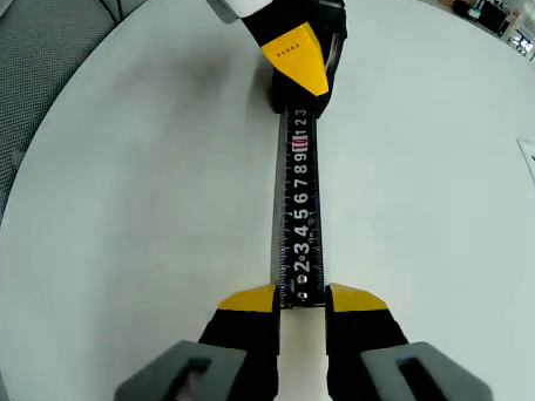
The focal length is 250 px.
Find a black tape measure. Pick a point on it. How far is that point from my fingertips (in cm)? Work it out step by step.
Where the fingertips would meet: pixel (312, 282), depth ~ 12.5 cm
Black tape measure: pixel (302, 255), depth ~ 11.7 cm
Ahead = object depth - fingertip depth = 11.7 - 12.5 = -0.8 cm
Right of the fingertips ~ -0.5 cm
Down from the fingertips ~ -2.0 cm
Total distance = sqrt(ahead**2 + right**2 + down**2) = sqrt((-0.8)**2 + (-0.5)**2 + (-2.0)**2) = 2.2 cm
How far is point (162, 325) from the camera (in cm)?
10.1
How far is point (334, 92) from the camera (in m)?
0.21
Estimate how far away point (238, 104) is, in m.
0.19
